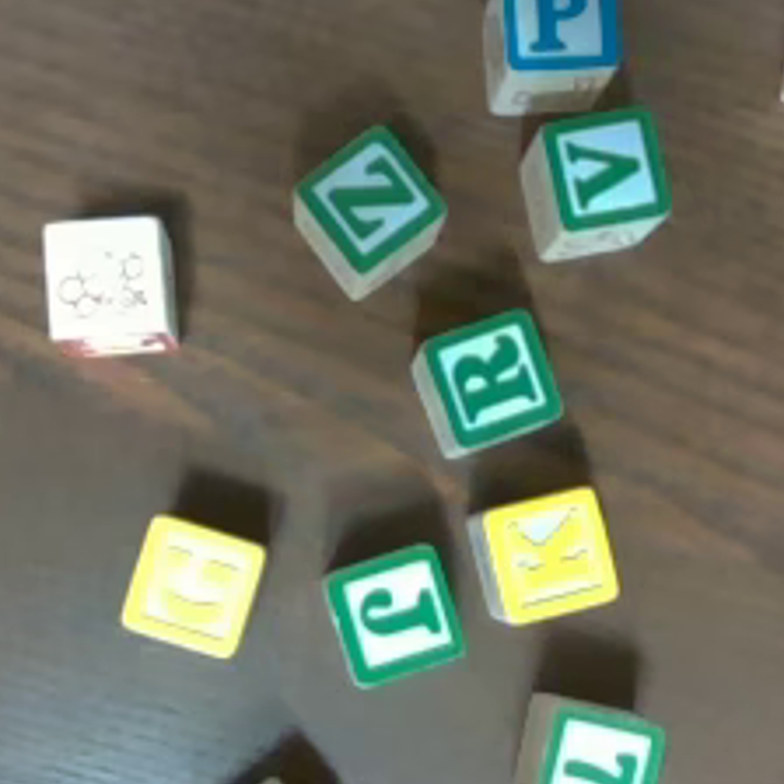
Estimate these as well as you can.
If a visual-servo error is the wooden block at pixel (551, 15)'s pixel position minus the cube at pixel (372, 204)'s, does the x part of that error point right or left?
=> right
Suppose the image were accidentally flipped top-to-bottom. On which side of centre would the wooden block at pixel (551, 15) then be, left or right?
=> right
